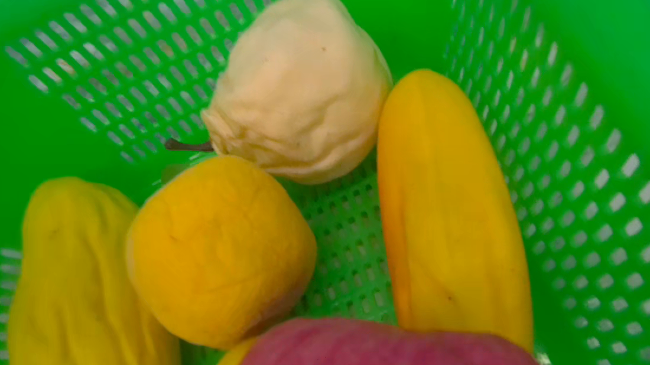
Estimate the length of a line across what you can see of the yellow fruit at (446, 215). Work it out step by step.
Real size: about 4.4 cm
Opposite edges: (383, 225), (512, 205)
Apparent size = sqrt((512 - 383)^2 + (225 - 205)^2) = 131 px
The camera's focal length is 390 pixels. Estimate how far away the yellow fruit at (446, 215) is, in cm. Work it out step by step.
Distance = focal length * real size / apparent size = 390 * 4.4 / 131 = 13.1 cm
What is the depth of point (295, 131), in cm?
14.9
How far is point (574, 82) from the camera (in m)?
0.103
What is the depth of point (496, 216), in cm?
13.1
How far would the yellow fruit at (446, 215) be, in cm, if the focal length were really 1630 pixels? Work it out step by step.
Distance = focal length * real size / apparent size = 1630 * 4.4 / 131 = 54.7 cm
